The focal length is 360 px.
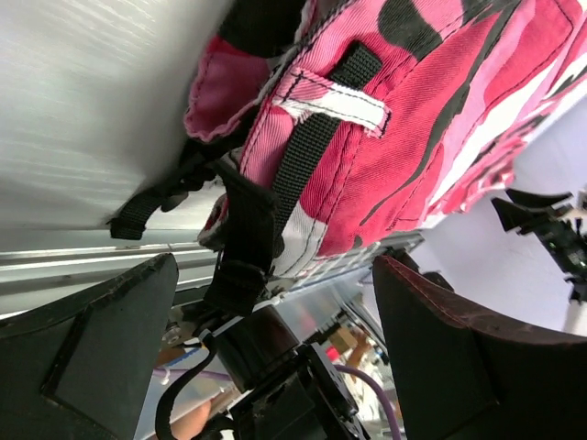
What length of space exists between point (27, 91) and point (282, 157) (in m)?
0.067

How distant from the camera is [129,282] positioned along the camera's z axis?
0.358ft

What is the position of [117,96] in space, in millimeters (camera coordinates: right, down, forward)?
(-46, -34, 97)

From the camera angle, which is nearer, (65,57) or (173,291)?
(65,57)

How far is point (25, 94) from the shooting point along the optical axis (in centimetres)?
8.3

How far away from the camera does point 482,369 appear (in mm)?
67

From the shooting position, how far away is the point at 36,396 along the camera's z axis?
0.069 m

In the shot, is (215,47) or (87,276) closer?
(215,47)

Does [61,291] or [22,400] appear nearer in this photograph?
[22,400]

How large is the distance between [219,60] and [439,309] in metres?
0.095

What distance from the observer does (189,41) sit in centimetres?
9.8

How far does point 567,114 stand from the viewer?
35.71 inches

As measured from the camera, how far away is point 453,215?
1.043m

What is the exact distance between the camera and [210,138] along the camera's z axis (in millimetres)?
129

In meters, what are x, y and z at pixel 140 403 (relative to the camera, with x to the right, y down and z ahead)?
(-0.048, 0.059, 0.117)

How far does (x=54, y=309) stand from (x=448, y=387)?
0.095 m

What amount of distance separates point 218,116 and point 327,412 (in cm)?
19.6
